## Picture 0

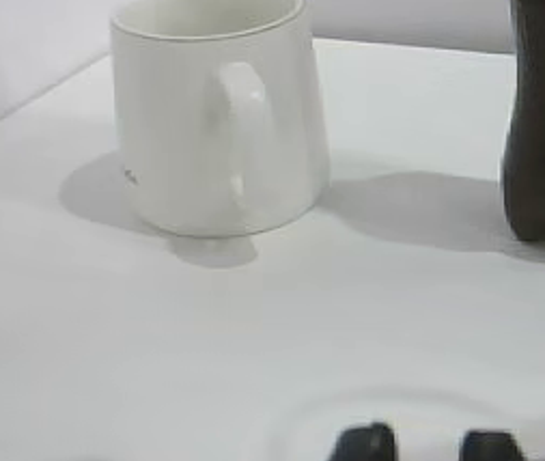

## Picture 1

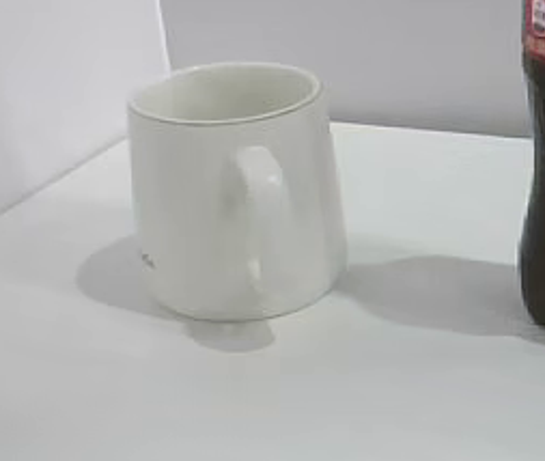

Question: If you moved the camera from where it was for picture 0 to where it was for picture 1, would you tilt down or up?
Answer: up

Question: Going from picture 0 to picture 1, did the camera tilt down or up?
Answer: up

